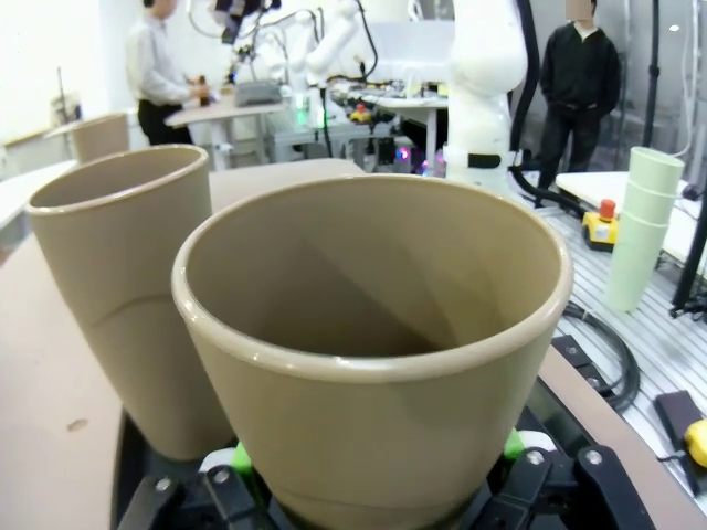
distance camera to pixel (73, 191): 16.1 cm
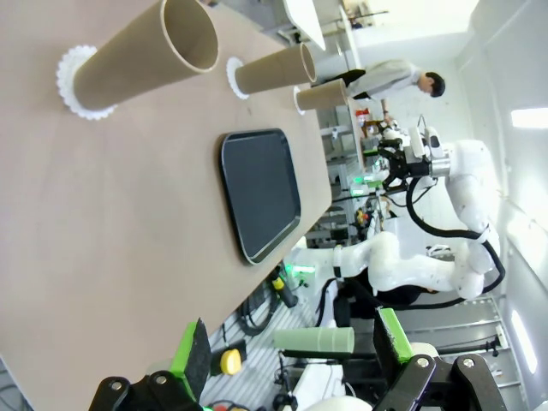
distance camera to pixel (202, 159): 50.3 cm
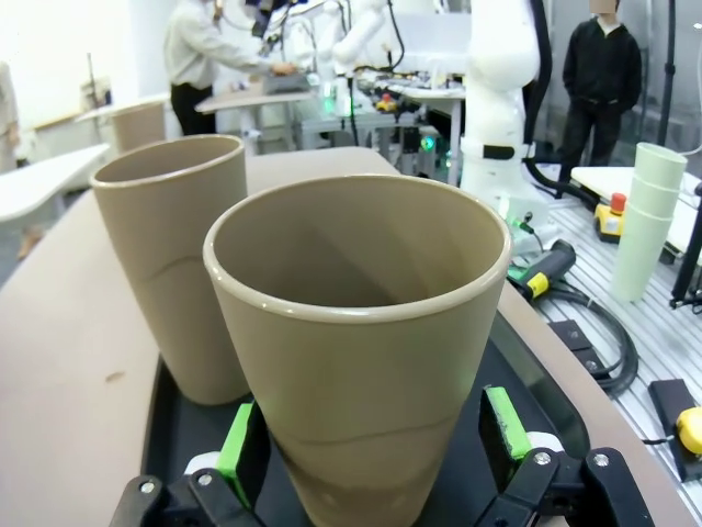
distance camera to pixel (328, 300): 16.3 cm
